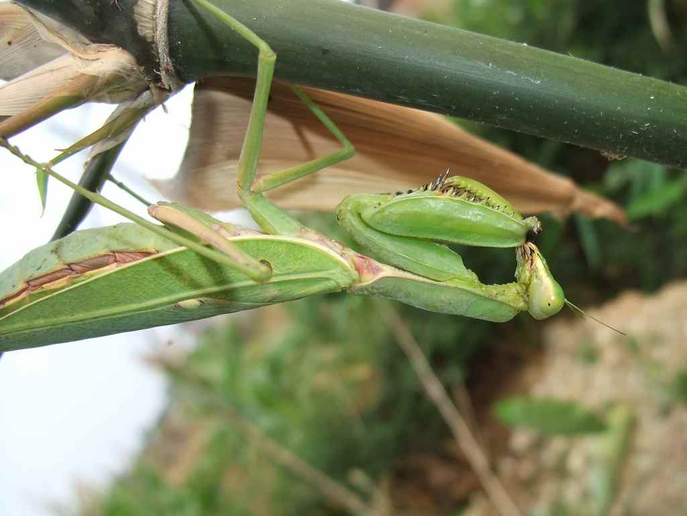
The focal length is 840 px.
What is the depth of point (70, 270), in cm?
20.8
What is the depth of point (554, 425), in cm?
45.6
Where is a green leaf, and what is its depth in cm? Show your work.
Position in the image: (549, 416)
Edge pixels: (494, 408), (605, 424)
Span in pixels = sqrt((605 - 494)^2 + (424 - 408)^2) = 112 px
True span ≈ 6.1 cm
Depth = focal length * true span / span in pixels = 840 * 6.1 / 112 = 45.8 cm
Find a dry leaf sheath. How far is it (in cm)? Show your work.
Position in the image: (372, 164)
Edge pixels: (190, 136), (620, 208)
Span in pixels = sqrt((620 - 190)^2 + (208 - 136)^2) = 436 px
True span ≈ 12.2 cm
Depth = focal length * true span / span in pixels = 840 * 12.2 / 436 = 23.5 cm
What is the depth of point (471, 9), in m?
0.59
